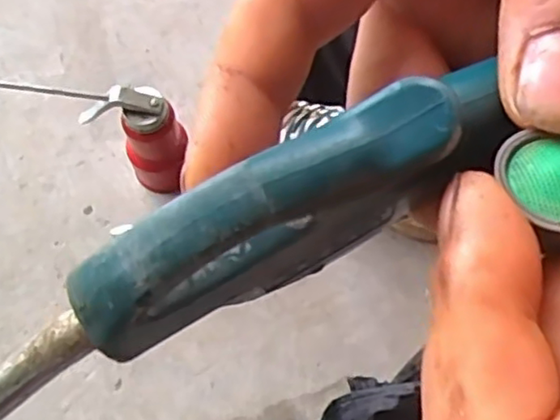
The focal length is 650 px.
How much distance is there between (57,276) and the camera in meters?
0.655

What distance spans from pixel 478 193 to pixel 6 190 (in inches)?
25.87

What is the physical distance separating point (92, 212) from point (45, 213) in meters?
0.047

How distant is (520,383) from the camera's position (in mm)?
91

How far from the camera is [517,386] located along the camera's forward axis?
0.091 metres

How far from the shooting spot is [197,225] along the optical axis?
0.093 metres

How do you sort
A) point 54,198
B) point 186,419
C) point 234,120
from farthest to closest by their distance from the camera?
point 54,198
point 186,419
point 234,120

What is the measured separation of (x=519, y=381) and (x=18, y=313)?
631mm

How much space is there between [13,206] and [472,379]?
65.7 cm

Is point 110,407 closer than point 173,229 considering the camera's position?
No

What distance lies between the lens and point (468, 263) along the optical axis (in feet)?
0.324

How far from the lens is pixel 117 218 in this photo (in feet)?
2.209

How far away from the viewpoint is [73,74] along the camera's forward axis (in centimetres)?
72.0

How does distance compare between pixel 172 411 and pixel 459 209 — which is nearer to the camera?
pixel 459 209

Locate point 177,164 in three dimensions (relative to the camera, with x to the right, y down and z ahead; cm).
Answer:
(-10.2, -4.5, 63.8)

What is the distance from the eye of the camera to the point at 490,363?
9.3 centimetres

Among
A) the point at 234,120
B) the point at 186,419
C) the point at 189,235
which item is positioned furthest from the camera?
the point at 186,419

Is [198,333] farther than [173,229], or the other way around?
[198,333]

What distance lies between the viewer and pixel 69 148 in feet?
2.256

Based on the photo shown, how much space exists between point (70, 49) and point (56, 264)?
0.252 meters

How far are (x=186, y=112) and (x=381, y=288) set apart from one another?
27.6 centimetres

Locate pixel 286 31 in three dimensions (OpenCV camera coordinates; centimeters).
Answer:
(0.1, -3.6, 13.0)

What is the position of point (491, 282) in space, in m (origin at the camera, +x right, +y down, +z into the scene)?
(0.031, 0.011, 0.097)
